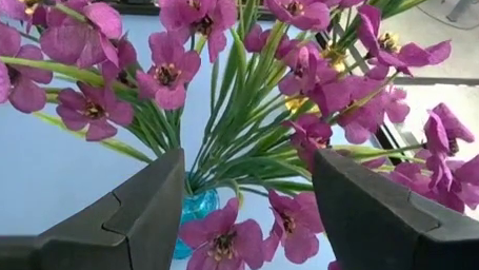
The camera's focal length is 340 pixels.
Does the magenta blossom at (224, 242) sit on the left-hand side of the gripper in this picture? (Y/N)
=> Y.
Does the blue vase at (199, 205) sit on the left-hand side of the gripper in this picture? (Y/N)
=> Y.
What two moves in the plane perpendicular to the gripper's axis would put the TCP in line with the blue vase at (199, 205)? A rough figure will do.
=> 3cm left; 14cm down.
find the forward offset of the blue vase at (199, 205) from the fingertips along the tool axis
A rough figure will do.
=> 17cm.
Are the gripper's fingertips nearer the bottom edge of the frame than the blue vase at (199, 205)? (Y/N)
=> N.
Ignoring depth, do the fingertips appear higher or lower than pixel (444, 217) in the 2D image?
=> Higher.
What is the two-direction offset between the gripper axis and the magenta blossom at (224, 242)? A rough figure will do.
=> 1cm left; 4cm down.
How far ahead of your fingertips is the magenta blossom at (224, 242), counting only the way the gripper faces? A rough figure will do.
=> 1cm.
